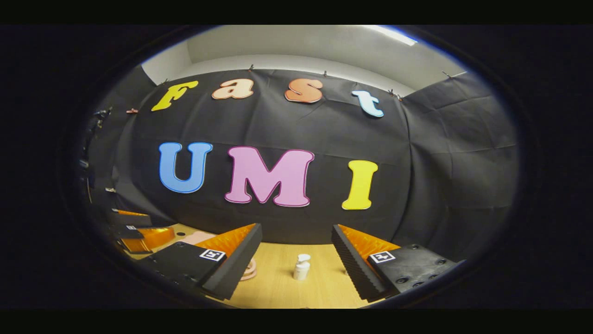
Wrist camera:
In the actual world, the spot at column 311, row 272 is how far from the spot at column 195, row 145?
82.5 centimeters
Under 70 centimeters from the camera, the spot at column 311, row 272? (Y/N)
Y
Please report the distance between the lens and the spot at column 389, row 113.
60.7 centimeters
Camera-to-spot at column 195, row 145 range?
50.9 centimeters
